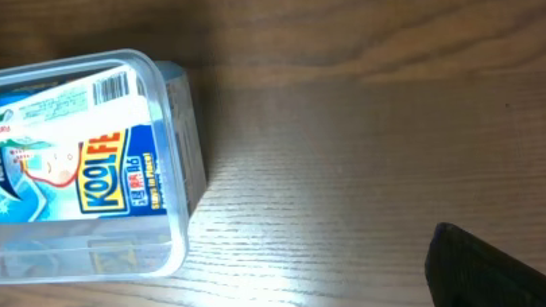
Counting only the direction the gripper points, the container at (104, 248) is ahead of the jaw tips by 170 mm.
Horizontally, the container is offset from the gripper to the left.
